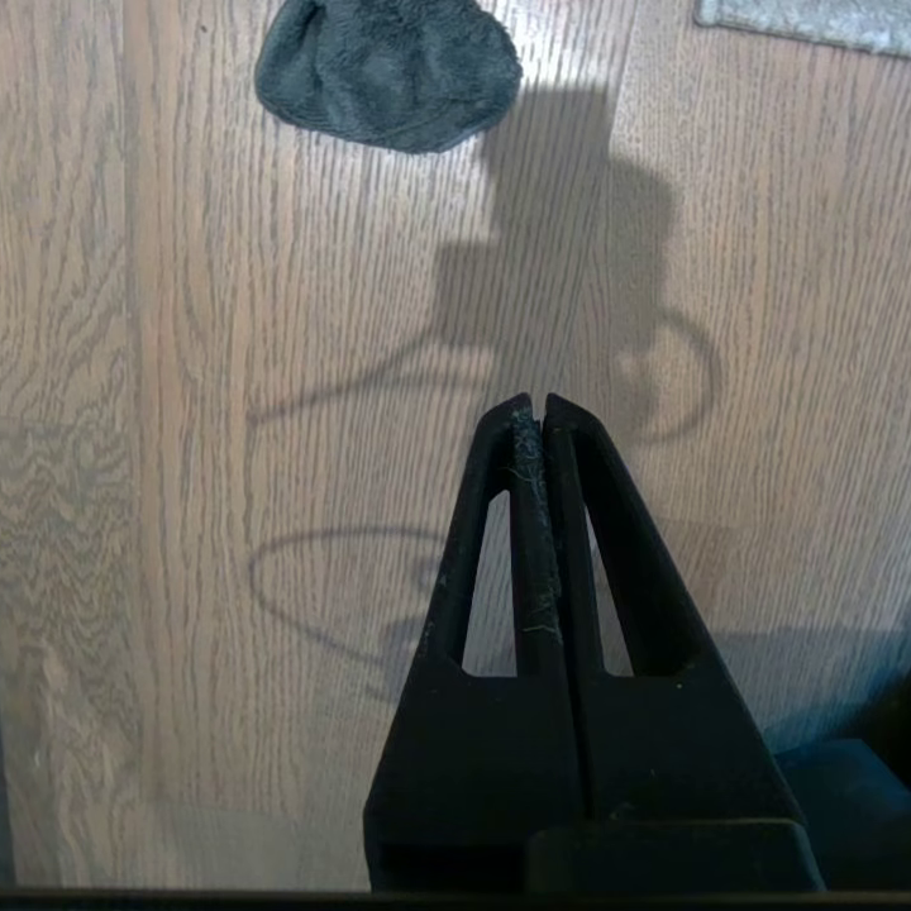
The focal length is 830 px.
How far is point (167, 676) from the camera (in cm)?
58.6
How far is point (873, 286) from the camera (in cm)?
46.0
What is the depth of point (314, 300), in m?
0.473
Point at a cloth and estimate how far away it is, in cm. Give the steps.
Position in the image: (390, 68)
Edges: (254, 77), (521, 77)
Size in pixels = 521 − 254 = 267 px
Physical size ≈ 13.1 cm
Distance from the camera = focal length × physical size / size in pixels = 830 × 13.1 / 267 = 40.7 cm
